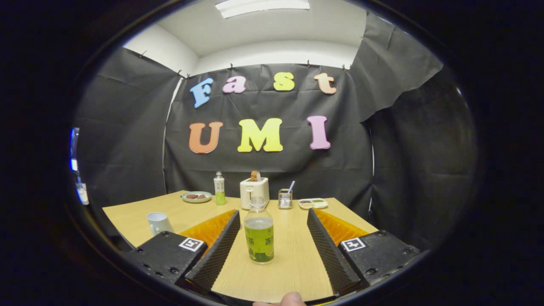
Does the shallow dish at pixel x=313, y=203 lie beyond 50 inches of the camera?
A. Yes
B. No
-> B
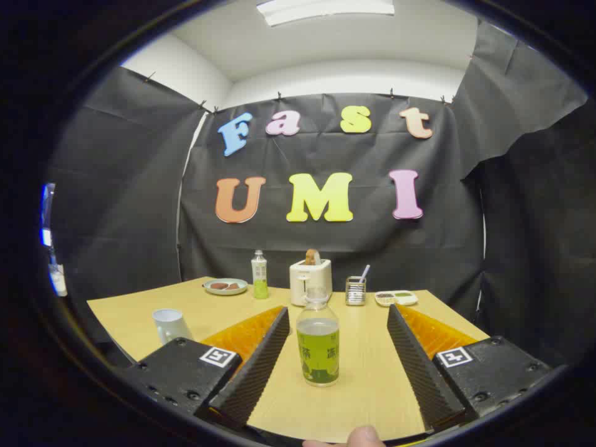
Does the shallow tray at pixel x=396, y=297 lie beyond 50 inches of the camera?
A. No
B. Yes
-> A
